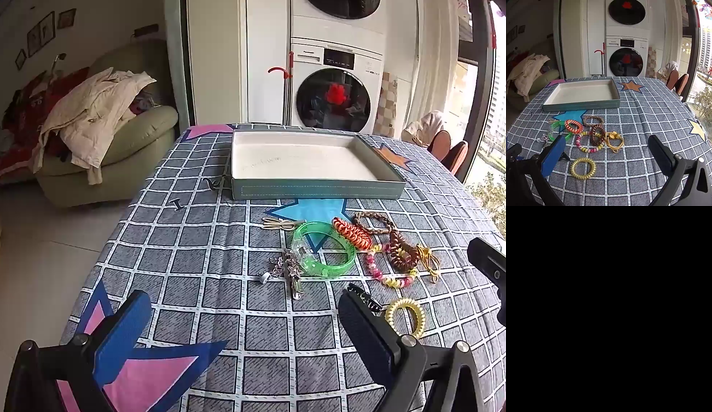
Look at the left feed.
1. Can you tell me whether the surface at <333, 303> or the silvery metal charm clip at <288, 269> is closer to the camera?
It's the surface at <333, 303>.
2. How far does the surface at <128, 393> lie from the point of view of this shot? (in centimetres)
Approximately 11.5 centimetres.
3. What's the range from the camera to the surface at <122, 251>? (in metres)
0.243 metres from the camera.
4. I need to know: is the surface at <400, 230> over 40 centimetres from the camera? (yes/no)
No
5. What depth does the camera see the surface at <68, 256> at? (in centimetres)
Somewhere near 89.1 centimetres.
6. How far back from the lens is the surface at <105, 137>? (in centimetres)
Looks like 83.5 centimetres.
